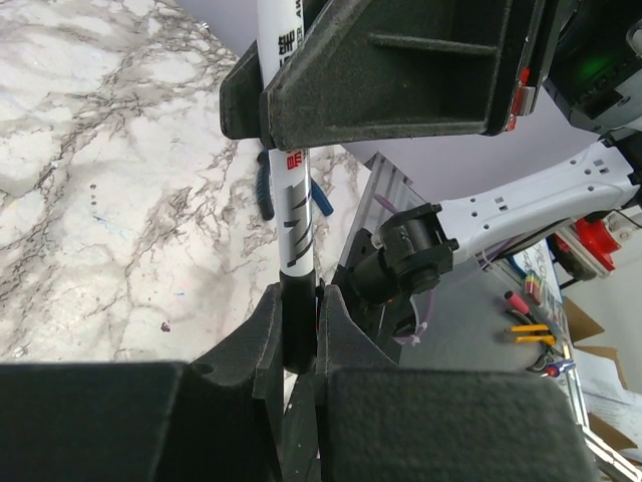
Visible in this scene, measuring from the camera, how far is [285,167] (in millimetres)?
97

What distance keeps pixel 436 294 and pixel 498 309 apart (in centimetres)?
18.0

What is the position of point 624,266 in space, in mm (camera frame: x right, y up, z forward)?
(1740, -120, 2252)

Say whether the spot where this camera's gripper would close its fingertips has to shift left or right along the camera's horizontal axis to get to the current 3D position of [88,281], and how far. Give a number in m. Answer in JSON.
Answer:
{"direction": "left", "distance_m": 0.194}

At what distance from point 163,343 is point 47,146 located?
0.22m

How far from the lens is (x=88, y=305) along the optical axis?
1.060 ft

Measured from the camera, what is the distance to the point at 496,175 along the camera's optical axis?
70.7 centimetres

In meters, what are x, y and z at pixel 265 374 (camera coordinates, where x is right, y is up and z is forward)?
(-0.011, -0.023, 0.071)

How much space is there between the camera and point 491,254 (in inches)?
30.89

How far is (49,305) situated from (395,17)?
32.9 cm

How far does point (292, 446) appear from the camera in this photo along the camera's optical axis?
0.10m

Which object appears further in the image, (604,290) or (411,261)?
(604,290)

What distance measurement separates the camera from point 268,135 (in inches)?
3.40

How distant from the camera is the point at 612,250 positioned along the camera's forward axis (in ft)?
4.09

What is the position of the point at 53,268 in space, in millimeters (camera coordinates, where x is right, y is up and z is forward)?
(-224, -19, 321)

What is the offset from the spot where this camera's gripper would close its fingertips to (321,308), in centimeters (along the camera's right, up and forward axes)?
(0.6, 0.0, -2.8)

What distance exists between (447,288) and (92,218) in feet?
1.74

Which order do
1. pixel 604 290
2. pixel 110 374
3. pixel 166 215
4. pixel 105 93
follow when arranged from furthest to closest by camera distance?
pixel 604 290 > pixel 105 93 > pixel 166 215 > pixel 110 374

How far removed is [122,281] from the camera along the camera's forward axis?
35.0 centimetres

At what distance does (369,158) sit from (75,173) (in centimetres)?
51.1

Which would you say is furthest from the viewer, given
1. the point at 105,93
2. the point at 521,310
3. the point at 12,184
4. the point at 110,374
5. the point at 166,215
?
the point at 521,310

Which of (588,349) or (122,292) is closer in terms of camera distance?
(122,292)

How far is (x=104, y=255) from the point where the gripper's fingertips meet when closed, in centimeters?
27.8

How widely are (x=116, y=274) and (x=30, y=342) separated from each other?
84 millimetres

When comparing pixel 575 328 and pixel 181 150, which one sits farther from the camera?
pixel 575 328

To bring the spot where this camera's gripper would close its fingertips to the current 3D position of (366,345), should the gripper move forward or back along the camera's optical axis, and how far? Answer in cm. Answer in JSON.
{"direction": "back", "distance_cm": 6.0}

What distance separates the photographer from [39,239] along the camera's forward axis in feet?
1.07
